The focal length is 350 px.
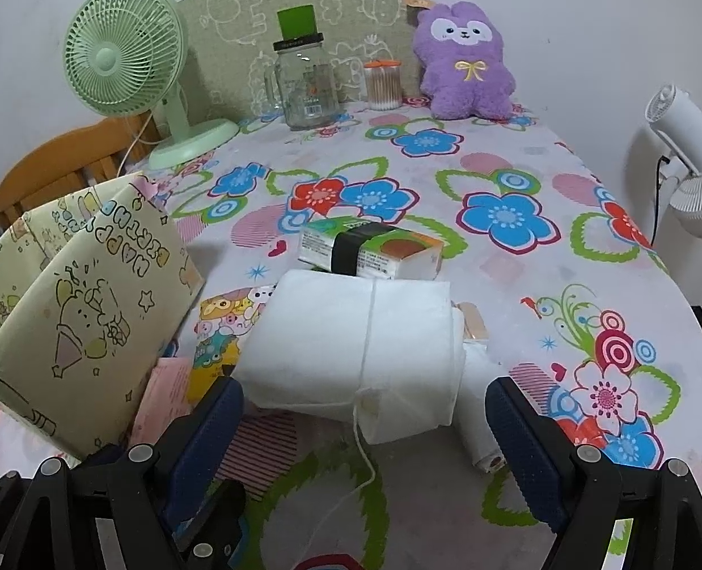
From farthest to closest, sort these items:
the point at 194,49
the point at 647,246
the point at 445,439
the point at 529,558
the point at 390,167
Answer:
the point at 194,49
the point at 390,167
the point at 647,246
the point at 445,439
the point at 529,558

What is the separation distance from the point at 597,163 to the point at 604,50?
246mm

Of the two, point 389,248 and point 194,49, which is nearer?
point 389,248

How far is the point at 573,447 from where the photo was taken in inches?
2.70

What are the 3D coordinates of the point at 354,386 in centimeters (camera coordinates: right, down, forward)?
(0.1, 3.5, 11.7)

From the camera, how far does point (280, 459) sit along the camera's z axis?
14.4 cm

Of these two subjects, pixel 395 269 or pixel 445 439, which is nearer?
pixel 445 439

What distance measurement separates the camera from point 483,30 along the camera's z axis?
1.266 ft

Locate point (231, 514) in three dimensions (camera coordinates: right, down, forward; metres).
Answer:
(-0.048, 0.091, 0.111)

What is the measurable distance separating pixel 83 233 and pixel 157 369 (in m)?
0.09

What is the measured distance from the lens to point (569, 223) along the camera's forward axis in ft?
0.77

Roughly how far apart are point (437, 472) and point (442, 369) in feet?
0.17

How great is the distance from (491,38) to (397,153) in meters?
0.27

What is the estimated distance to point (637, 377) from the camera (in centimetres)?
13.5

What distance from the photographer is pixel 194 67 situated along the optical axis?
1.751 ft

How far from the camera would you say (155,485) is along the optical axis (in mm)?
62

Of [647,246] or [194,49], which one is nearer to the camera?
[647,246]

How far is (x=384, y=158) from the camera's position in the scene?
356 millimetres

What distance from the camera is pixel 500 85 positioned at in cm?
39.4

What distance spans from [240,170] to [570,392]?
0.40 m

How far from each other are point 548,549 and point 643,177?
2.692 ft

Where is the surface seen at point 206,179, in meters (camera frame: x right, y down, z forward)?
(-0.184, -0.133, 0.404)

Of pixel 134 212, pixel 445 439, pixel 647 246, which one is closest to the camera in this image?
pixel 445 439
